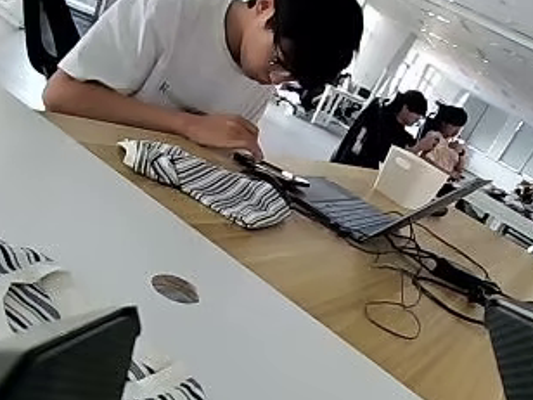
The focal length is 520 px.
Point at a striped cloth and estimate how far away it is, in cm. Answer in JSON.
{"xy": [246, 200], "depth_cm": 78.1}
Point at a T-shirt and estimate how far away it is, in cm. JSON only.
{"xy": [154, 47], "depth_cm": 90.3}
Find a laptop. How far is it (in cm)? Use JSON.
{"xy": [324, 200], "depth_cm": 97.9}
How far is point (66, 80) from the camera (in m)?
0.871
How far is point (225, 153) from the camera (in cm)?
95.6
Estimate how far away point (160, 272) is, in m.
0.474
